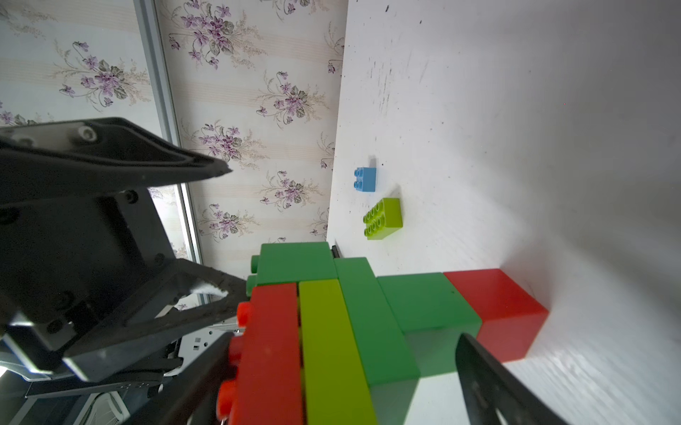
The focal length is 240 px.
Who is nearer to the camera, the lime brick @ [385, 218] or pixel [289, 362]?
Pixel [289, 362] is in front.
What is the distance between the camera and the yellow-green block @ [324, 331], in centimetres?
Roughly 8.4 cm from the viewpoint.
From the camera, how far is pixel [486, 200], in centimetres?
Somewhere near 14.6 cm.
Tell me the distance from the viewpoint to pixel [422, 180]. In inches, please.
8.3 in, roughly.
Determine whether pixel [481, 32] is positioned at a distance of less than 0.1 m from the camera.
no
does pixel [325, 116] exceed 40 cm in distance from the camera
yes
